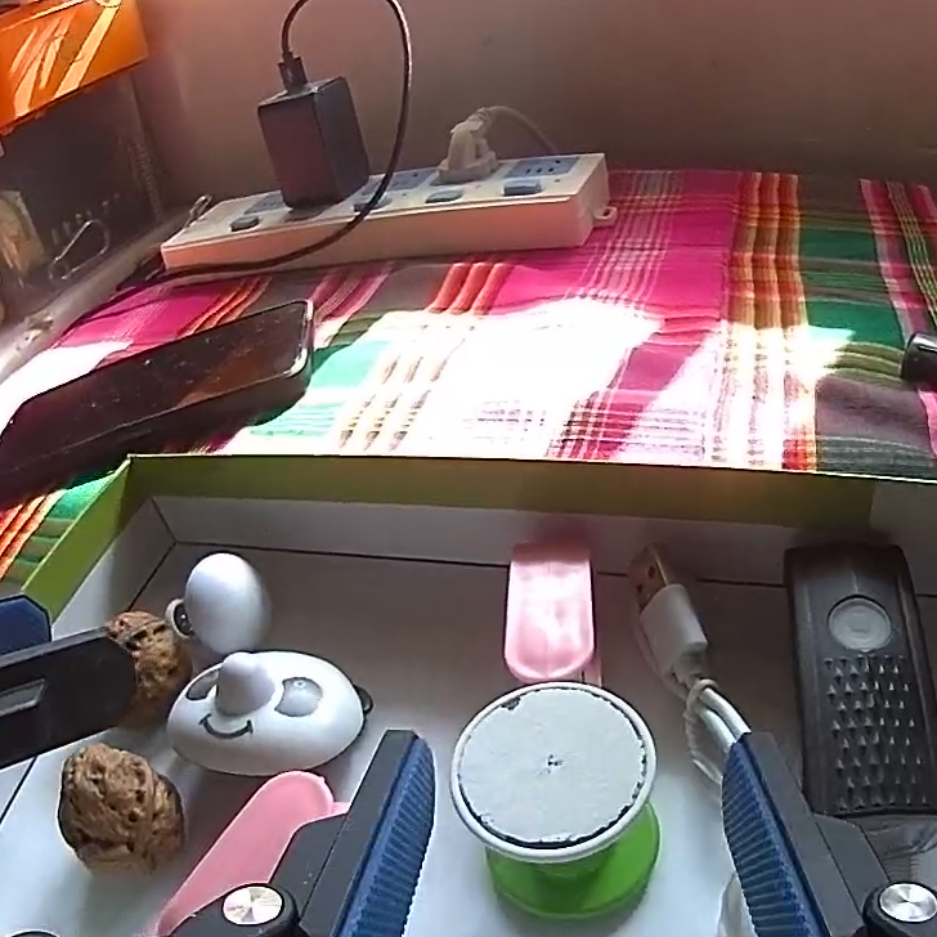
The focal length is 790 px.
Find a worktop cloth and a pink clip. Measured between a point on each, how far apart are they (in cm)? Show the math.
Worktop cloth: at (702, 337), depth ≈ 28.0 cm
Pink clip: at (551, 633), depth ≈ 15.5 cm
Offset in the image plane ≈ 10.8 cm
Depth offset = 28.0 − 15.5 = 12.5 cm
Straight-line distance = √(offset in the image plane² + depth offset²) = √(10.8² + 12.5²) = 16.5 cm
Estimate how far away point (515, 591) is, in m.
0.165
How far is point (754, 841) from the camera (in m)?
0.098
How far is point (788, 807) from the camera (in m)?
0.094
